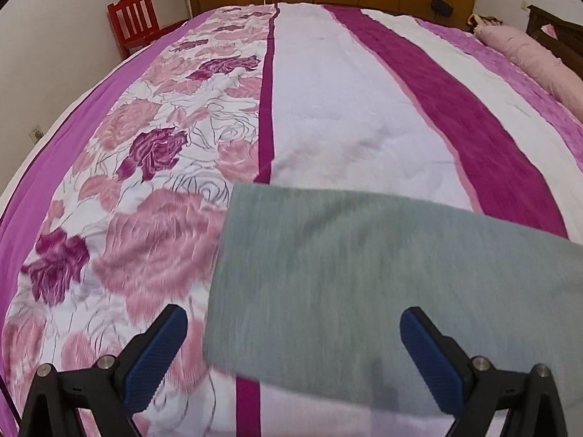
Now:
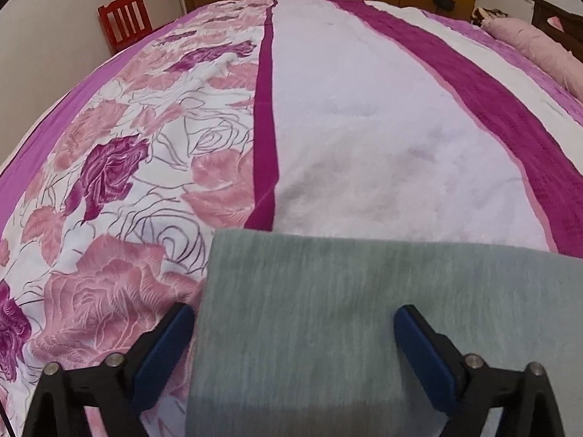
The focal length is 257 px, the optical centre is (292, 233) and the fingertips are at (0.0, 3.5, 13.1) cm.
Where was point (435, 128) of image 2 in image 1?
[382, 127]
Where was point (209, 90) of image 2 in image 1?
[226, 98]
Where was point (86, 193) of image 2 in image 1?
[141, 165]
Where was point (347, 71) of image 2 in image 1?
[328, 85]
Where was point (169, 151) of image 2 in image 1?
[202, 140]
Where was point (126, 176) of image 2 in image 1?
[172, 154]
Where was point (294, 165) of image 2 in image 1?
[283, 150]
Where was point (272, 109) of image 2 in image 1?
[271, 114]
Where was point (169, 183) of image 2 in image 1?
[205, 158]
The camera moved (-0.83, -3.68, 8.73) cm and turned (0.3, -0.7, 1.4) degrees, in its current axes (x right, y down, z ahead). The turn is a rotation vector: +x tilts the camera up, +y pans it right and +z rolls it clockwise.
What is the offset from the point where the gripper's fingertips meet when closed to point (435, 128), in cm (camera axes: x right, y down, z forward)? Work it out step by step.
Same point in image 1: (382, 127)
Lens distortion: too large to triangulate
Estimated depth ≈ 16.7 cm
Right of the camera ≈ 11.3 cm
Down from the camera ≈ -8.3 cm
From the fingertips = (right, down, depth) - fingertips = (11.3, -8.3, 16.7) - (0.0, 3.5, 13.1) = (11.3, -11.8, 3.6) cm
Between the fingers? no
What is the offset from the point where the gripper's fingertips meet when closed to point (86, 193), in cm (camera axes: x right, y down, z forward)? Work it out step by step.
Same point in image 1: (141, 165)
Lens distortion: too large to triangulate
Estimated depth ≈ 13.8 cm
Right of the camera ≈ -14.6 cm
Down from the camera ≈ -2.9 cm
From the fingertips = (right, down, depth) - fingertips = (-14.6, -2.9, 13.8) - (0.0, 3.5, 13.1) = (-14.6, -6.4, 0.7) cm
Between the fingers? no
